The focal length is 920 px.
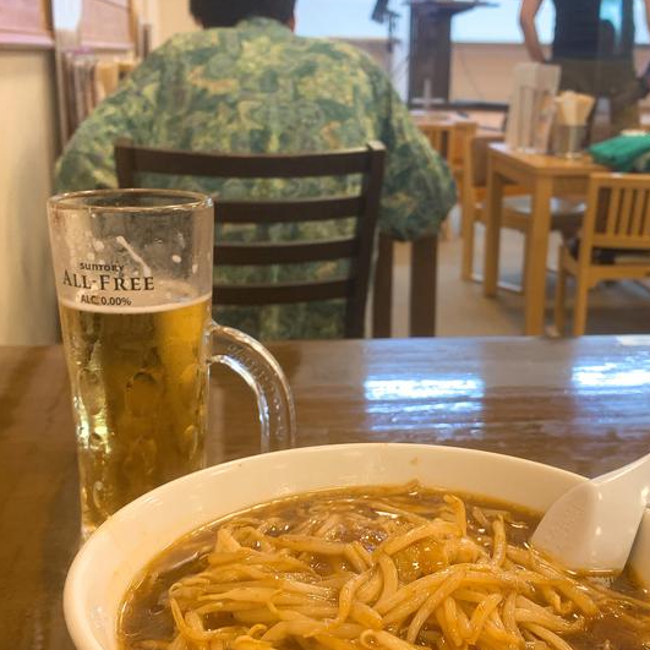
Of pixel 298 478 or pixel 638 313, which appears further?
pixel 638 313

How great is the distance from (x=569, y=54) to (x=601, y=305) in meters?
1.20

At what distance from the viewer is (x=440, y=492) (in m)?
0.56

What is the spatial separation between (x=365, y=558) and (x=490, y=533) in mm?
87

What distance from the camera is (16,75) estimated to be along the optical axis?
2.28 metres

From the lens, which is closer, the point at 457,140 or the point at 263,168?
the point at 263,168

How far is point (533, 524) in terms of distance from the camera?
1.74ft

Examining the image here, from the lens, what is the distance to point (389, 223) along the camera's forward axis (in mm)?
2149

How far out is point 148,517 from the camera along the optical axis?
1.64 feet

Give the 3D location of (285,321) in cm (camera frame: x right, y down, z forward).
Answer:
(-8, -1, 199)

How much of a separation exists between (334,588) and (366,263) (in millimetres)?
1376

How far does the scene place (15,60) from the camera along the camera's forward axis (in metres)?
2.27

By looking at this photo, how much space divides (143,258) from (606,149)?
3057 mm

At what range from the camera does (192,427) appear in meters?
0.69

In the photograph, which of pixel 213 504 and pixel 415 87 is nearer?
pixel 213 504

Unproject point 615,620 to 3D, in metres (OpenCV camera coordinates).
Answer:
(0.14, 0.14, 0.44)

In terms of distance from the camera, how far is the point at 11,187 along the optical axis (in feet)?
7.27

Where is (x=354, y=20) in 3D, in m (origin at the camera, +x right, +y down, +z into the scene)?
(0.24, -2.47, 7.53)

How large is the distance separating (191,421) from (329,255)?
1.10 metres

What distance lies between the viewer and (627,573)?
19.1 inches

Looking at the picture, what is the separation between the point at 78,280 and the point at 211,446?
0.25 metres

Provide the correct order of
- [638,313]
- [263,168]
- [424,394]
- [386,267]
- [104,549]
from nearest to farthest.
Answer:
[104,549] → [424,394] → [263,168] → [386,267] → [638,313]

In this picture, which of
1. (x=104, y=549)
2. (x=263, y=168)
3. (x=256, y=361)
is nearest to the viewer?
(x=104, y=549)
